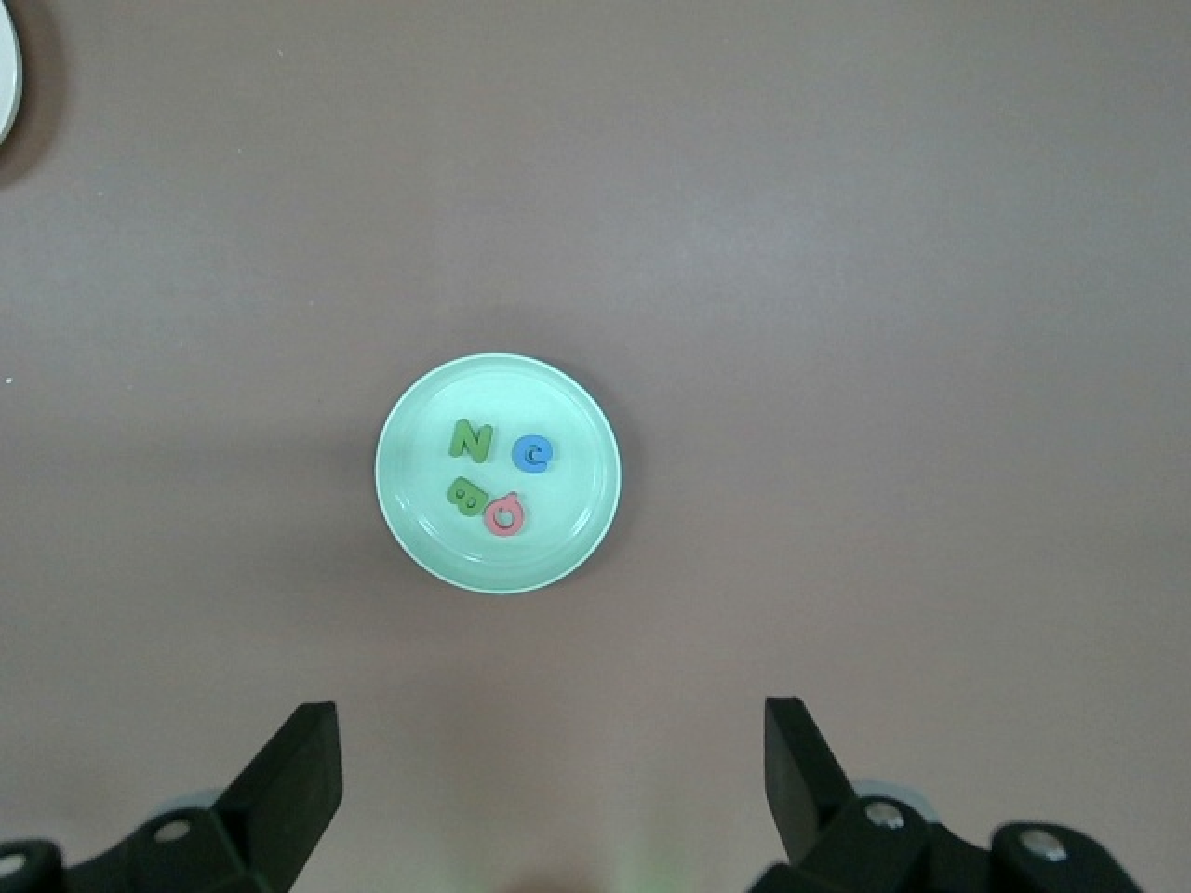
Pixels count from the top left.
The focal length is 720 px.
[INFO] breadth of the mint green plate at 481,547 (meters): 0.197
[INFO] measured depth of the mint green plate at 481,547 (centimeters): 60.9
